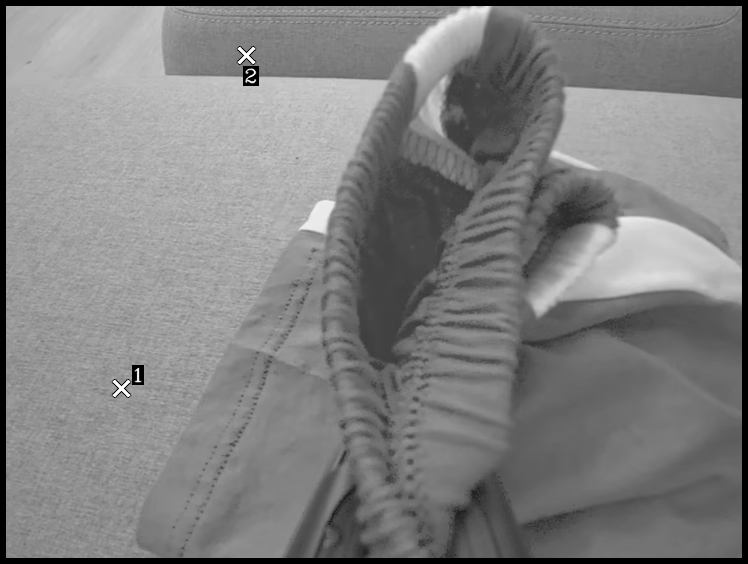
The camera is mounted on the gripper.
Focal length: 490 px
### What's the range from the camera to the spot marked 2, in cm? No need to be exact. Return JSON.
{"value_cm": 48}

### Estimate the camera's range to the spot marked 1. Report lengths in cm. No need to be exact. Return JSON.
{"value_cm": 18}

